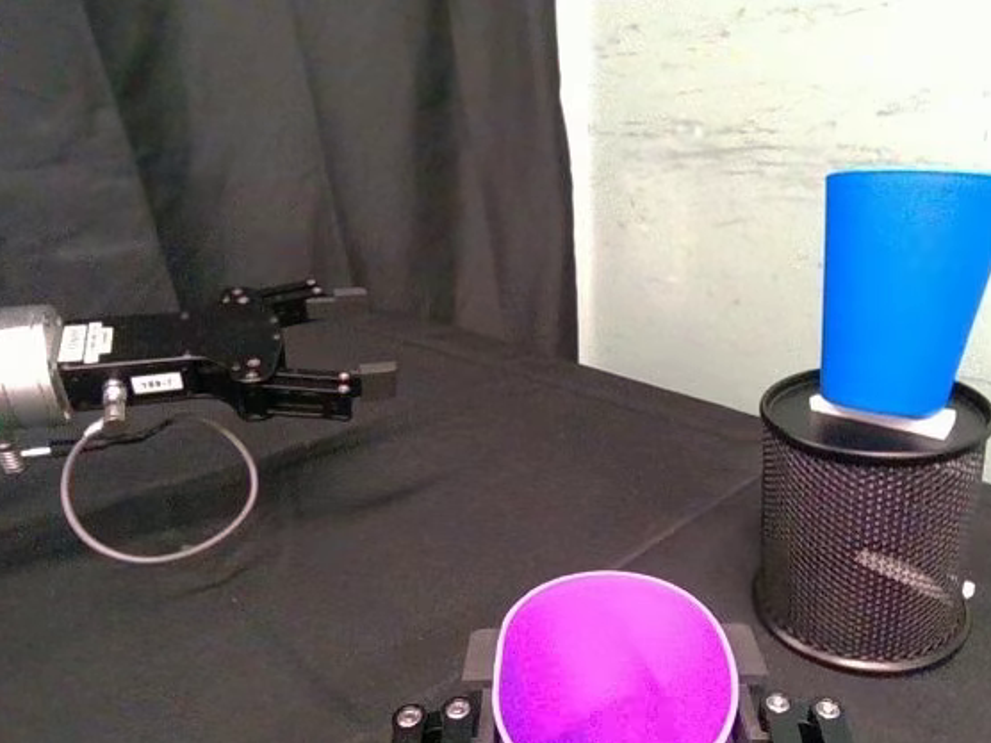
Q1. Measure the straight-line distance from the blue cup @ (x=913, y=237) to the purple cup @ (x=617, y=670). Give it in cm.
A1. 16.7 centimetres

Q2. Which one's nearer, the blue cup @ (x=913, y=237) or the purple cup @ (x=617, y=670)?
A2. the purple cup

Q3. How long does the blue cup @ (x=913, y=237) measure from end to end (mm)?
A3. 82 millimetres

